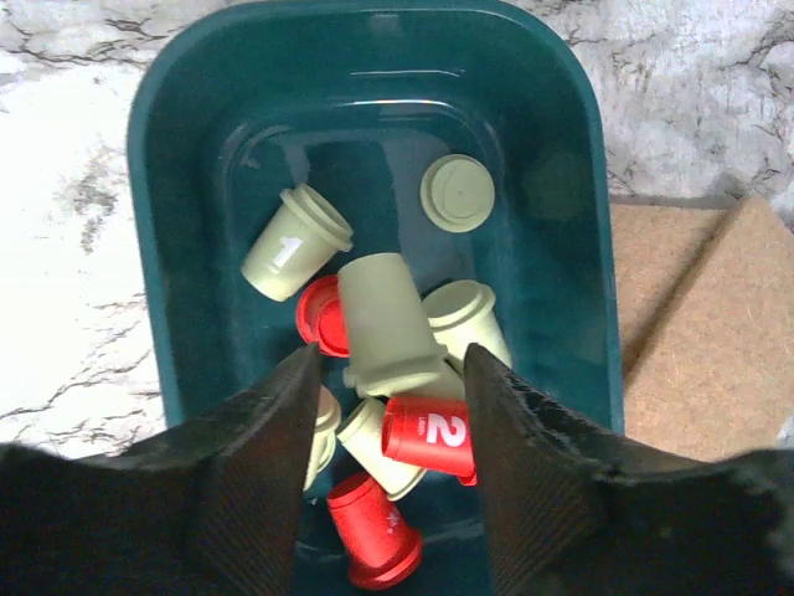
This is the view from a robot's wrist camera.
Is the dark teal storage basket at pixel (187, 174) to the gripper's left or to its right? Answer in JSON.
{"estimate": "left"}
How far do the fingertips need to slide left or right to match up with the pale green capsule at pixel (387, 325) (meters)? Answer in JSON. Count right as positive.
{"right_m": 0.002}
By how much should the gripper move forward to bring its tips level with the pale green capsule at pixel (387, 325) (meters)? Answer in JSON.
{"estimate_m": 0.007}
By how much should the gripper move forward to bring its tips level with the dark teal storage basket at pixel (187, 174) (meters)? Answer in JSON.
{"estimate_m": 0.075}
